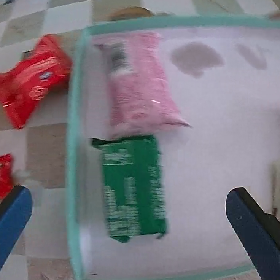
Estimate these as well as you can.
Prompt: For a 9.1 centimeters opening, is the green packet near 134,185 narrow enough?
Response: Yes.

